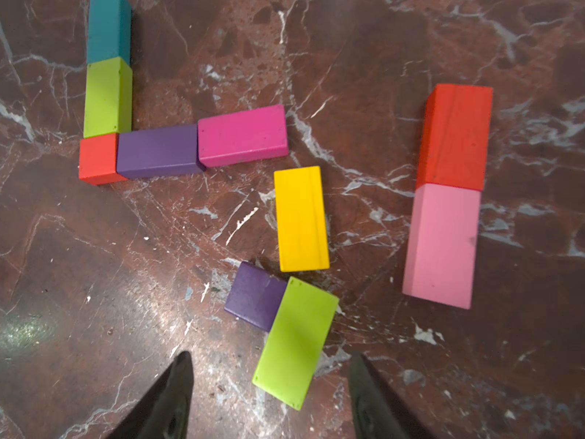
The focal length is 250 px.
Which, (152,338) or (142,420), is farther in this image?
(152,338)

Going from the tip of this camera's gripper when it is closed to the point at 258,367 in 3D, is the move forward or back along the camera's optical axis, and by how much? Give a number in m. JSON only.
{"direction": "forward", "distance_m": 0.045}

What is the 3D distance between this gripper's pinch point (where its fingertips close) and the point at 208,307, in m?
0.081

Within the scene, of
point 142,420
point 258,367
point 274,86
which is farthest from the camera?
point 274,86

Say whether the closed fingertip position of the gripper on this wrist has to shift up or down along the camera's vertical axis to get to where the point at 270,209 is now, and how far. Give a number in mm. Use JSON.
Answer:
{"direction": "up", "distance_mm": 57}

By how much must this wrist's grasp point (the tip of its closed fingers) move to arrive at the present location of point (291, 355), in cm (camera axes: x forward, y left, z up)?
(4.4, -0.8, -2.0)

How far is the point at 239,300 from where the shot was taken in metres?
0.145

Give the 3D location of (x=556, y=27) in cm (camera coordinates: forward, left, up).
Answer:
(17.5, -16.6, 11.3)

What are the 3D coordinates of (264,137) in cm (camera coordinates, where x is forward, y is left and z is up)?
(16.0, 1.9, 5.0)

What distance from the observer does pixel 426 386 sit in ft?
0.478

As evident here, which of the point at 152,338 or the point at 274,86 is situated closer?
the point at 152,338

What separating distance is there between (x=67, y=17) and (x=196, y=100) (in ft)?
0.533

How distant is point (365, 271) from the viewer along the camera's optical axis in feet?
0.517

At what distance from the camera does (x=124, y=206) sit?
17.5cm

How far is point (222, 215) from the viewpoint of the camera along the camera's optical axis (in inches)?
6.67

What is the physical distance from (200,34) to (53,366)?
259mm

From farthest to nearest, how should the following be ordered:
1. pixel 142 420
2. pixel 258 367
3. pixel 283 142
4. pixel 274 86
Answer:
pixel 274 86 > pixel 283 142 > pixel 258 367 > pixel 142 420

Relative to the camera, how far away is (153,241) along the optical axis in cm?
16.9

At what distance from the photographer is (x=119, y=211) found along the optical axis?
0.175 meters

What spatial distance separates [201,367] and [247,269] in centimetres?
6.8

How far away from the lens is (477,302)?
15.1cm

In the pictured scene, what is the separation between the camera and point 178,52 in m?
0.193

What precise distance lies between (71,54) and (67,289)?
0.192 metres

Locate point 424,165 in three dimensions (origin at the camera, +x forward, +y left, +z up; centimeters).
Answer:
(15.5, -7.7, 3.0)

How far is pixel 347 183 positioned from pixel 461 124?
0.069m

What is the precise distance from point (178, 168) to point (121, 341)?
0.388 ft

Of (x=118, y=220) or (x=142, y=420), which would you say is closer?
(x=142, y=420)
